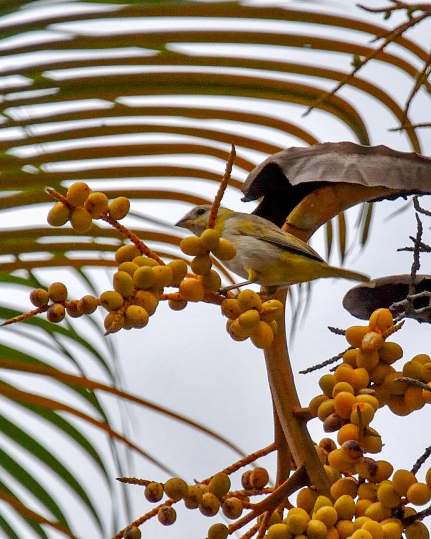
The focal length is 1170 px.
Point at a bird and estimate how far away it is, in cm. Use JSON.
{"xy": [265, 251], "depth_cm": 83.7}
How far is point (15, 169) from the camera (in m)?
0.823
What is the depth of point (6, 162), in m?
0.817
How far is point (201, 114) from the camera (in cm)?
84.9
